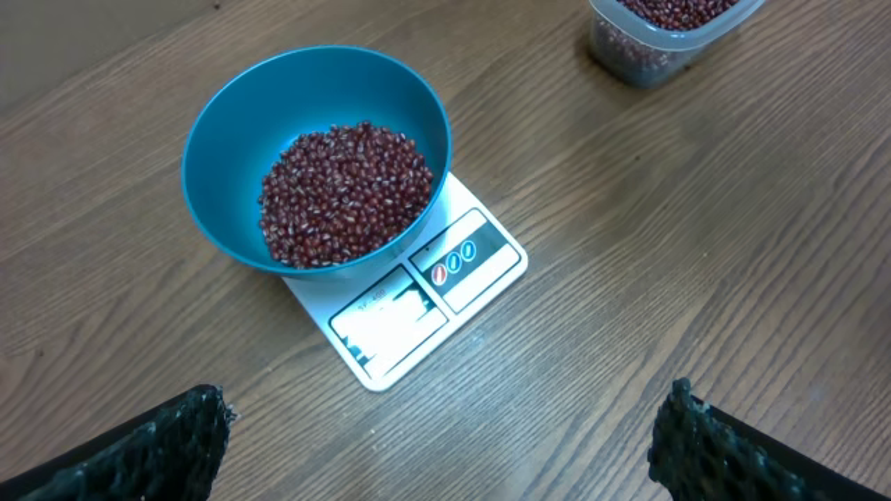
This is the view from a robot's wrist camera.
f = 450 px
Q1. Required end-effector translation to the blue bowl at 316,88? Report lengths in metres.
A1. left by 0.099; up by 0.033; forward by 0.291

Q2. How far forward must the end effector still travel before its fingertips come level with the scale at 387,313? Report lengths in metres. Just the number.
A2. 0.200

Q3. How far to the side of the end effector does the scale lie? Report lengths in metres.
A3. left by 0.042

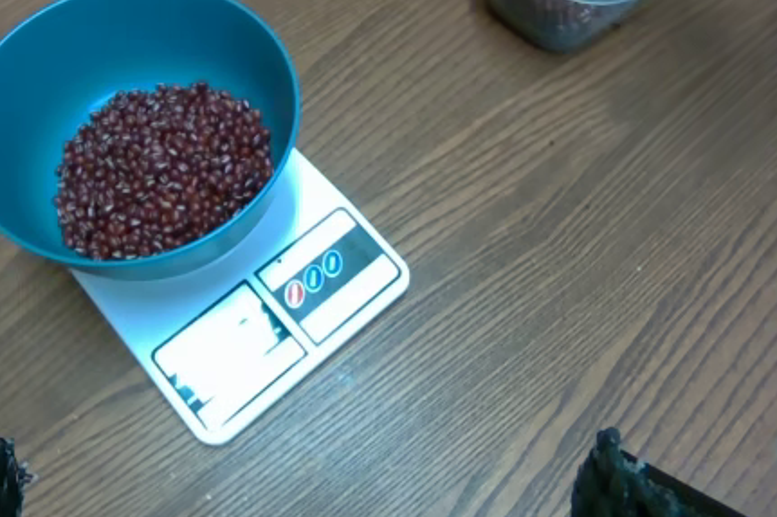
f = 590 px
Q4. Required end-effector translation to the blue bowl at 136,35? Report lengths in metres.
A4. left by 0.098; up by 0.043; forward by 0.292

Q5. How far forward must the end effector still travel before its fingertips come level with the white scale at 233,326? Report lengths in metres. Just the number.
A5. 0.208

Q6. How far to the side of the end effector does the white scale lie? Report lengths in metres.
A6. left by 0.039

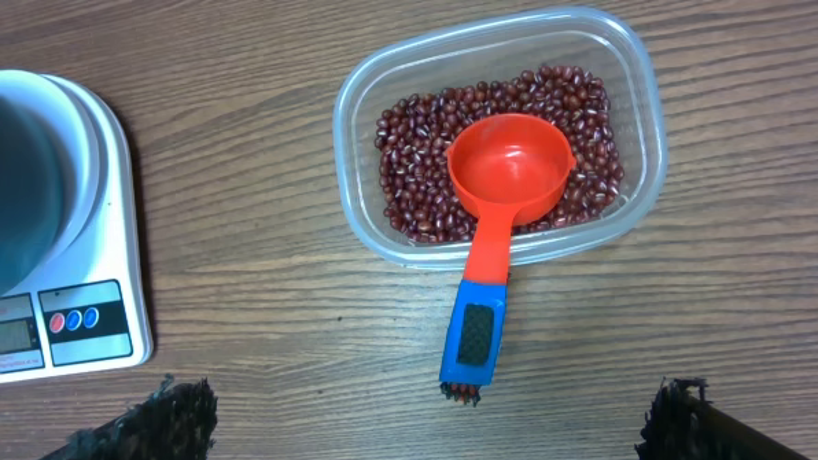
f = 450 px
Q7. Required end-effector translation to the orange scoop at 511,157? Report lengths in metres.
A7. right by 0.043; up by 0.010; forward by 0.186

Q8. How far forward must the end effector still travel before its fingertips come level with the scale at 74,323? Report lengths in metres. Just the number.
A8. 0.189

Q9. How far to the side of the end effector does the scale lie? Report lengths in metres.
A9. left by 0.258

